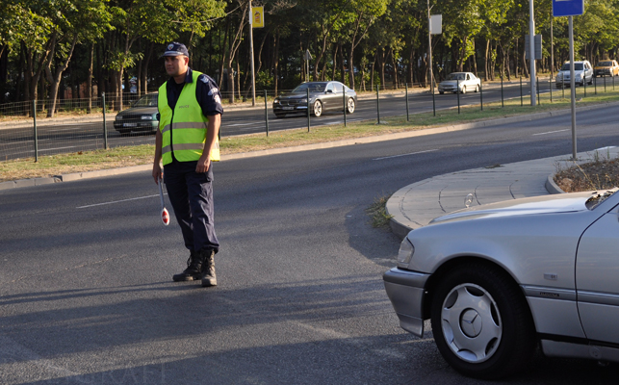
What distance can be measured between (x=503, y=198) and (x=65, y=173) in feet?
31.6

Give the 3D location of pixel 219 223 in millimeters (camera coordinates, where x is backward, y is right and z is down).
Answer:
(-9820, -1142, 399)

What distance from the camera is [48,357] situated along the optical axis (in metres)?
4.81

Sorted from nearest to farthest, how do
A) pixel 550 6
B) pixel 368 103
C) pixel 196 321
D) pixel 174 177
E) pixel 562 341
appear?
pixel 562 341
pixel 196 321
pixel 174 177
pixel 368 103
pixel 550 6

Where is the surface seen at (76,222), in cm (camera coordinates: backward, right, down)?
(-1020, -309, 40)

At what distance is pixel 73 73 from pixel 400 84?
32.5 metres

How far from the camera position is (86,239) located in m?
9.00

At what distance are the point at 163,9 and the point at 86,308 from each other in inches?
1444

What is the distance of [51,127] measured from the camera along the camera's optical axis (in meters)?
28.2

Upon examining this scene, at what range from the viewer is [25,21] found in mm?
30109

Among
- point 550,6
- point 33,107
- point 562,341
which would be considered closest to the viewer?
point 562,341

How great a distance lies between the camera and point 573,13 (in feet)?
38.9

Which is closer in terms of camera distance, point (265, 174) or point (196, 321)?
point (196, 321)

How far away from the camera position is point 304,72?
6731cm

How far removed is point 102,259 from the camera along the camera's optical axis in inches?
308

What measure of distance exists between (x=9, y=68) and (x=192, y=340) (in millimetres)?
65661

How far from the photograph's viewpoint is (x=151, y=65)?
65.8 metres

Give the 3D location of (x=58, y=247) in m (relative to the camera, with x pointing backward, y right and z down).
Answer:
(-8.49, -2.77, 0.61)

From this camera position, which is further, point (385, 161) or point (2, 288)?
point (385, 161)

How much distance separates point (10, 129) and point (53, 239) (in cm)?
1604

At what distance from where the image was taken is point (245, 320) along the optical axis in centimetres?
556

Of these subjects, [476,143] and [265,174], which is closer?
[265,174]

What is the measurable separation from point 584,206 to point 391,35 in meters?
60.8
